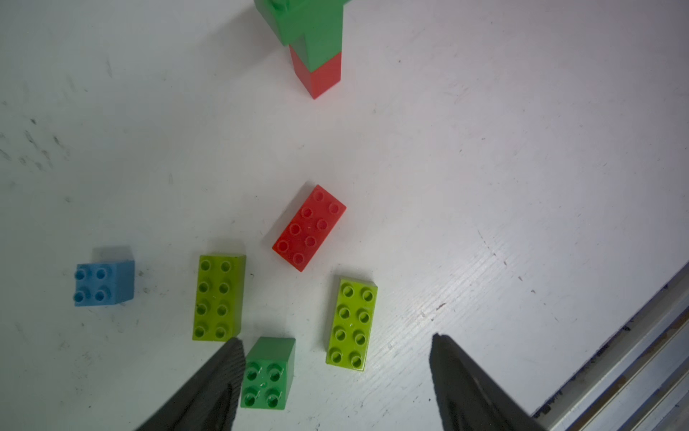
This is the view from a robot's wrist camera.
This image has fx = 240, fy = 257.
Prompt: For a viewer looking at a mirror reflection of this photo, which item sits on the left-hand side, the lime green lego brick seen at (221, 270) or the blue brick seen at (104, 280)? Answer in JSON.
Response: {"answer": "the lime green lego brick"}

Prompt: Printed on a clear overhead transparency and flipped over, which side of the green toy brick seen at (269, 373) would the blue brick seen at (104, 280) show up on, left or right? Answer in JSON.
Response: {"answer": "right"}

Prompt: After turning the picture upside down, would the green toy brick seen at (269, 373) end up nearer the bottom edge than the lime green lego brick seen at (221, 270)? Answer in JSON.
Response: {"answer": "no"}

